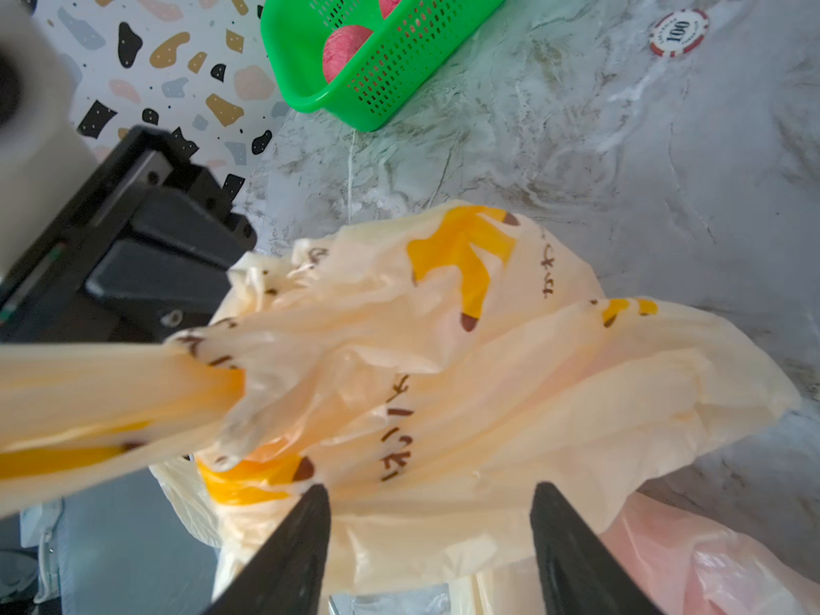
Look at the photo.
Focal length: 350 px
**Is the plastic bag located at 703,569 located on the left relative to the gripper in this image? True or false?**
False

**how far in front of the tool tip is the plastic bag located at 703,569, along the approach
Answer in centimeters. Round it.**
3 cm

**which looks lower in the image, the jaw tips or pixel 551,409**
The jaw tips

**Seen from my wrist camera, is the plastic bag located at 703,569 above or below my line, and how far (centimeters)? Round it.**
Down: 8 cm

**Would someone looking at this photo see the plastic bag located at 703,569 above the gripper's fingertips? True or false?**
False

